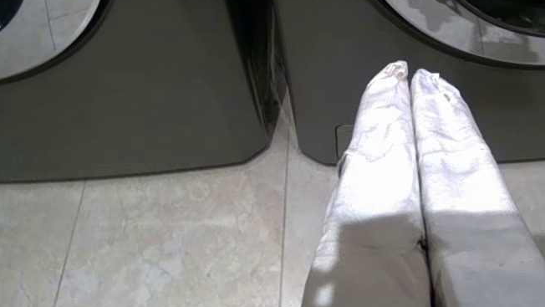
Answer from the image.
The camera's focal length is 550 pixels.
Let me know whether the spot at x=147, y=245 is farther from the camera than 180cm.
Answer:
Nope
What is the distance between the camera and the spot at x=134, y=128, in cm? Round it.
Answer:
82cm
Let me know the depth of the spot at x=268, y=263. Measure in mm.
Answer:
875mm
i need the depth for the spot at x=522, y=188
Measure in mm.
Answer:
862mm
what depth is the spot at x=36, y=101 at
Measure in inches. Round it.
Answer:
29in
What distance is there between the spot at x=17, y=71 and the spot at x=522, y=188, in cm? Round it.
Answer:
74cm
